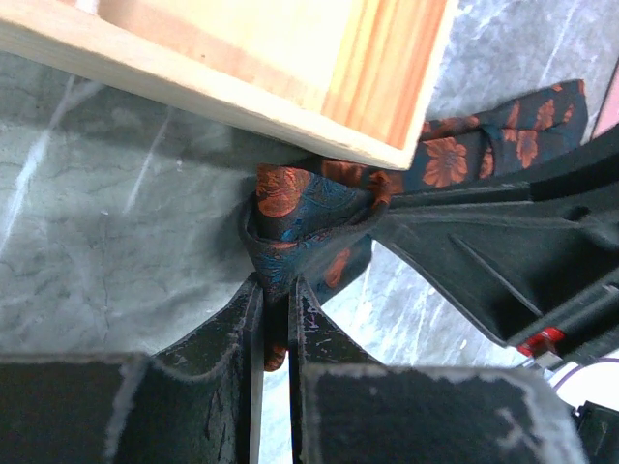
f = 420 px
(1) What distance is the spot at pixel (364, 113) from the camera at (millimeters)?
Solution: 163
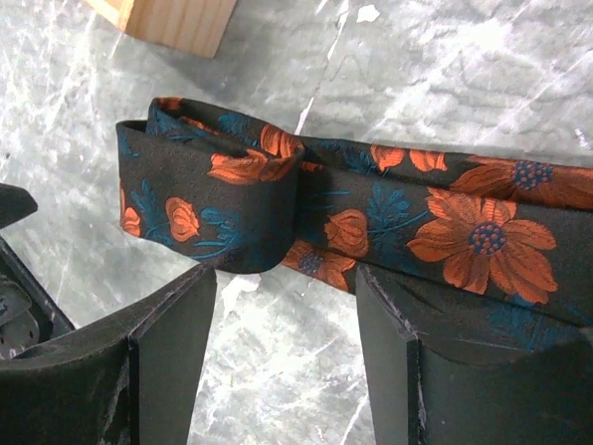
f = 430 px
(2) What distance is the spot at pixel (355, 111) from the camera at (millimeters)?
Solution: 167
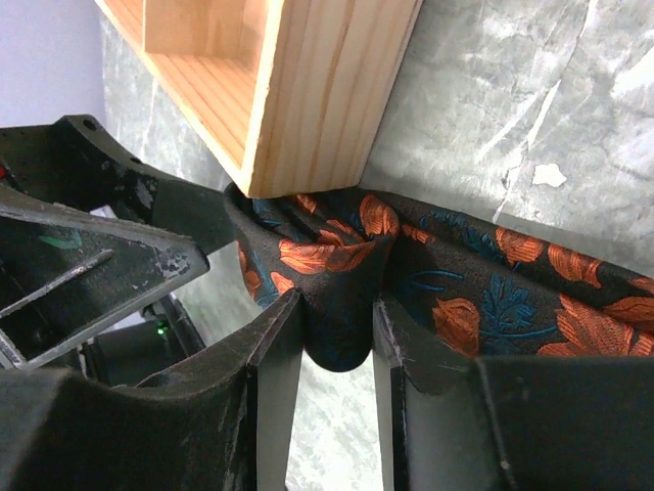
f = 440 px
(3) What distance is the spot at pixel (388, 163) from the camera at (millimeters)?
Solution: 161
